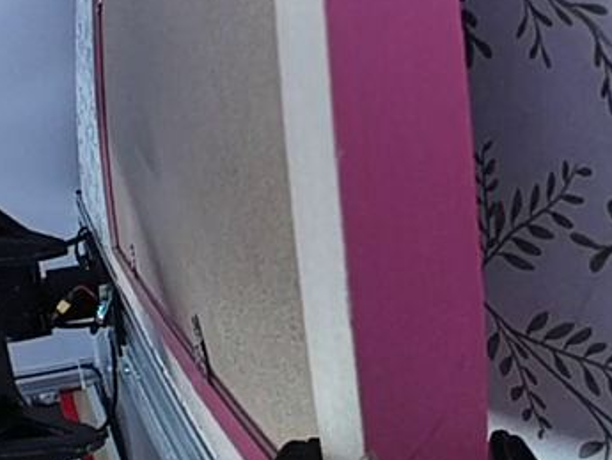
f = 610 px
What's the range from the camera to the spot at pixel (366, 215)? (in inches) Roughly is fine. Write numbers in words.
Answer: three inches
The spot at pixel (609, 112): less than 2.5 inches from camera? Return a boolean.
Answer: false
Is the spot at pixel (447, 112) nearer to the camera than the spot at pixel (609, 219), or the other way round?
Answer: the spot at pixel (447, 112)
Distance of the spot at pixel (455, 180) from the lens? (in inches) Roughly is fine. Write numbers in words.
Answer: three inches
